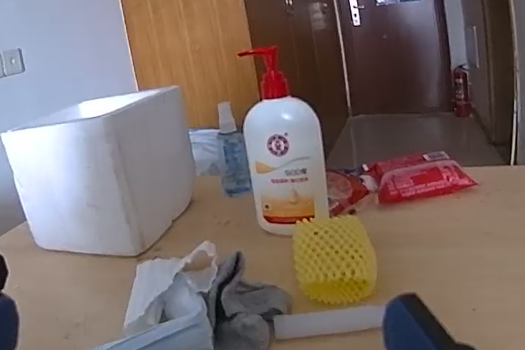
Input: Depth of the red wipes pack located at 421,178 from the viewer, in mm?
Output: 469 mm
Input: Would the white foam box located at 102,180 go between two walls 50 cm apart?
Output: Yes
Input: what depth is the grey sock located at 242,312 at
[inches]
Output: 12.1 in
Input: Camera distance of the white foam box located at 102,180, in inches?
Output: 18.1 in
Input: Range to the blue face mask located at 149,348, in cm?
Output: 27.2 cm
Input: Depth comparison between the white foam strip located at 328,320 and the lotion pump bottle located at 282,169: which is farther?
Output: The lotion pump bottle
